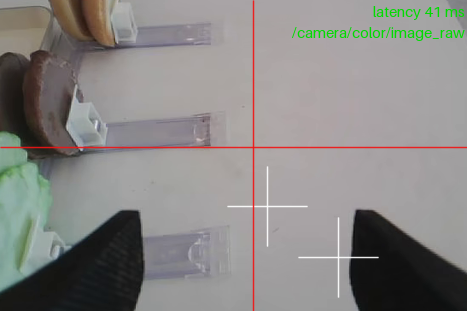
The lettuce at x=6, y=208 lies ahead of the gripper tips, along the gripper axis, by 5.2 inches.
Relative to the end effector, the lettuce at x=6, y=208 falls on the left.
